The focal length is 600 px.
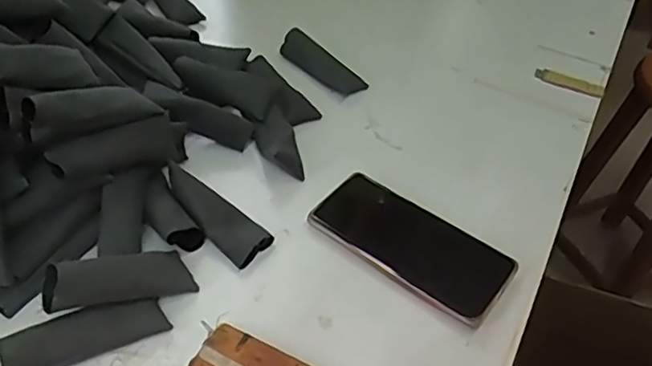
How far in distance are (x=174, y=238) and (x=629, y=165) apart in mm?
1455

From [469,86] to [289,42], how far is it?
8.24 inches

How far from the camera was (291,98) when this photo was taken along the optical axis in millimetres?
603

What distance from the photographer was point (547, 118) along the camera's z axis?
64.8cm

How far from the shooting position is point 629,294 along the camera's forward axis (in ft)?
4.693

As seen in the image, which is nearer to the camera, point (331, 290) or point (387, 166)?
point (331, 290)

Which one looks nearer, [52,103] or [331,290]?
[52,103]

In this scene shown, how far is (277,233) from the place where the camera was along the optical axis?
50.1 centimetres

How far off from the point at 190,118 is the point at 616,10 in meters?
0.651

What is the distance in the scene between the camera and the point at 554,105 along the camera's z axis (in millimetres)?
663

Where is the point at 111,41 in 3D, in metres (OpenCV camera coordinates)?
(-0.199, -0.132, 0.557)

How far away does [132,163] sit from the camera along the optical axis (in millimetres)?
467

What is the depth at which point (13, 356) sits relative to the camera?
0.381m

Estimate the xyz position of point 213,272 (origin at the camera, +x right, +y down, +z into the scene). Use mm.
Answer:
(-88, 70, 467)

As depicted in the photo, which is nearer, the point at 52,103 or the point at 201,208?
the point at 52,103

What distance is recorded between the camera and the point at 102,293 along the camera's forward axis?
405 mm

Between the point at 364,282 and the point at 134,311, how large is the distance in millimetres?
173

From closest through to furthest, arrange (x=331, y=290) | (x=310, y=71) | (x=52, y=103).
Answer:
(x=52, y=103) < (x=331, y=290) < (x=310, y=71)

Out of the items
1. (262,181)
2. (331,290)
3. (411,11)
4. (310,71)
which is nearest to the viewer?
(331,290)

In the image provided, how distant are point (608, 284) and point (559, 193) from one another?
98.1 cm

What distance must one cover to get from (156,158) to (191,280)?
10.2 cm

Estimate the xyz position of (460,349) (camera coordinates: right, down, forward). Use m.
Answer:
(0.097, 0.121, 0.434)

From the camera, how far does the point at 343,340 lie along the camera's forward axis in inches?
17.09
